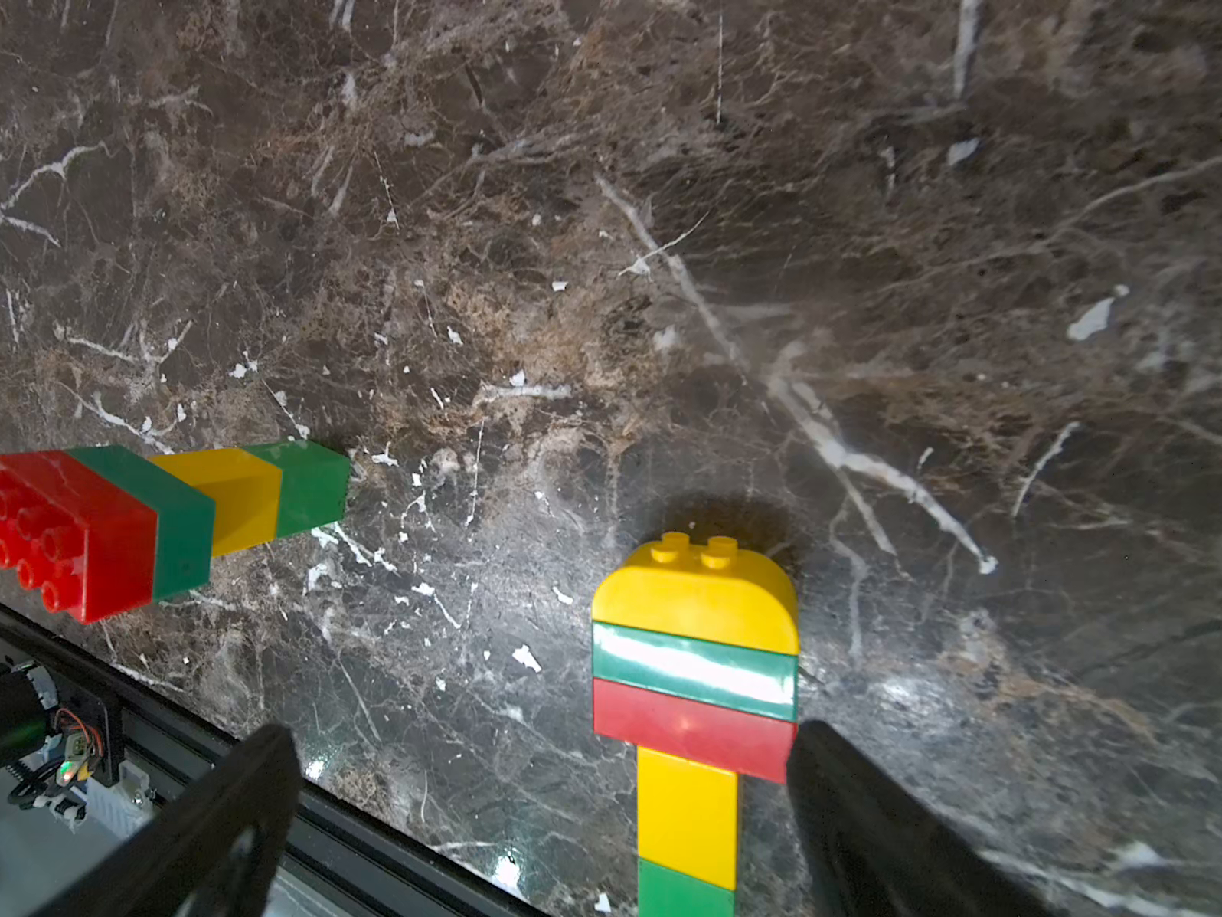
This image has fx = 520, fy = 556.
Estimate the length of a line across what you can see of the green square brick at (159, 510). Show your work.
Actual size ≈ 6.2 cm
Edges: (122, 447), (204, 585)
Size in the image = √((204 - 122)² + (585 - 447)²) = 161 px
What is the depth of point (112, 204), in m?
0.326
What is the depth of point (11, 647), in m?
0.443
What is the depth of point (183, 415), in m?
0.317
